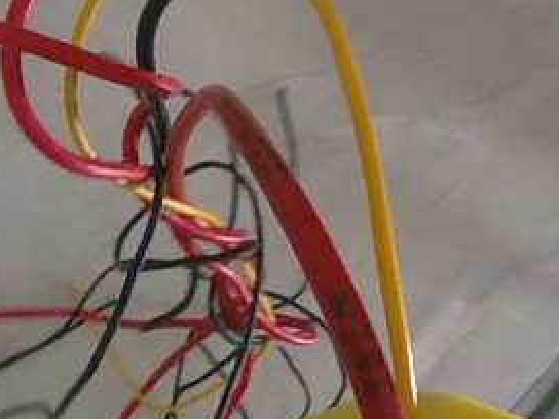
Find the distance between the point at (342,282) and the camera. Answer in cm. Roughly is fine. ~7 cm
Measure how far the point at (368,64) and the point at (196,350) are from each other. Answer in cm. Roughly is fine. ~14 cm
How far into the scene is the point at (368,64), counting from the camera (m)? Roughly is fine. ~0.35 m
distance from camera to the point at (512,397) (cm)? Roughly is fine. ~35 cm
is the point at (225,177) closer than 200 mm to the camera no
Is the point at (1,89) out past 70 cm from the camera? no
